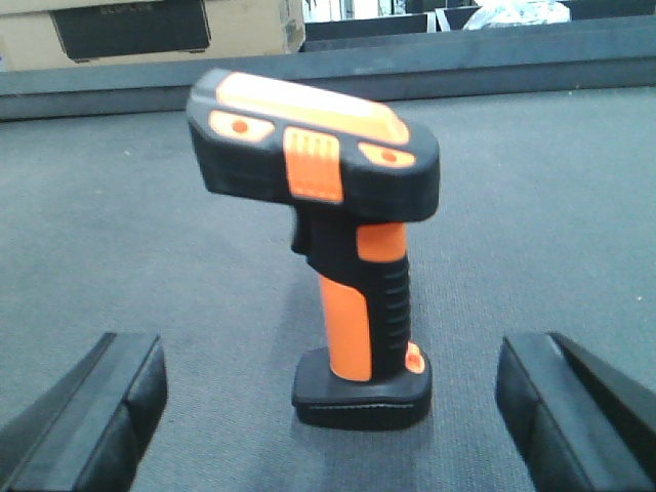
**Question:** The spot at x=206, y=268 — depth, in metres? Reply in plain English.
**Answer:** Relative to the camera, the spot at x=206, y=268 sits at a depth of 0.414 m.

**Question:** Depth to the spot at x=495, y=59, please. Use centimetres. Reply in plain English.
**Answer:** The depth of the spot at x=495, y=59 is 69.2 cm.

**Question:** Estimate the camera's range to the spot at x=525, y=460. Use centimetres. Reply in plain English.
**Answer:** Along the camera's viewing axis, the spot at x=525, y=460 is 9.2 cm out.

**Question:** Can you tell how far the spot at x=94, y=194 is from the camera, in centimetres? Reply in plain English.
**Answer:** Relative to the camera, the spot at x=94, y=194 sits at a depth of 55.8 cm.

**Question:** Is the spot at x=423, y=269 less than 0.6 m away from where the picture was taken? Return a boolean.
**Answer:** True

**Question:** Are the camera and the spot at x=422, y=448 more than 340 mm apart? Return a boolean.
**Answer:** False

